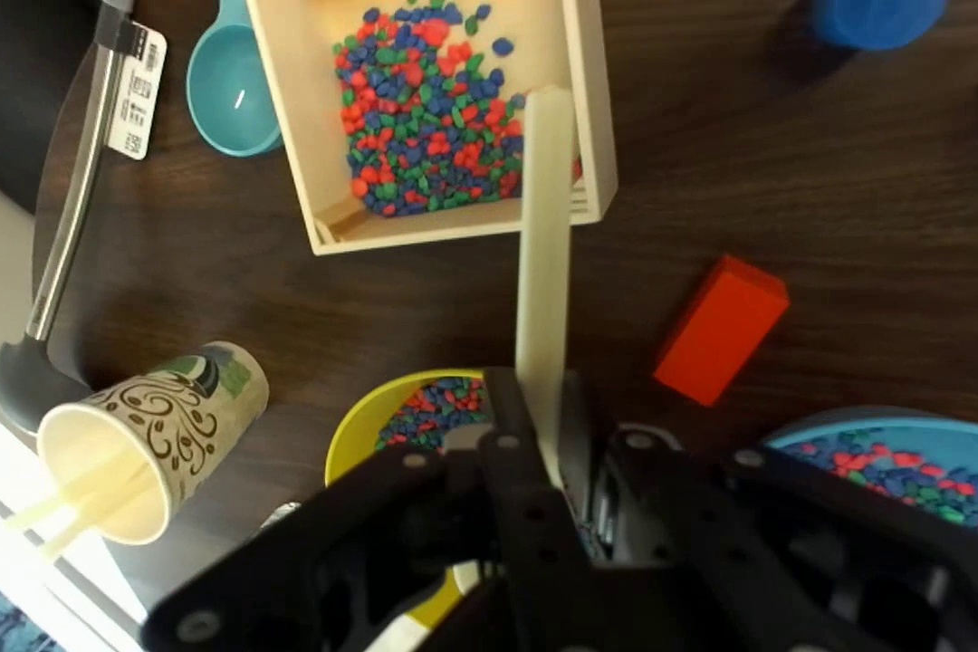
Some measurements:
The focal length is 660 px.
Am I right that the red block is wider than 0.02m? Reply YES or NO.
YES

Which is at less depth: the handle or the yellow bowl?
the handle

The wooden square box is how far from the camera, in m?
0.25m

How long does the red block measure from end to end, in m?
0.06m

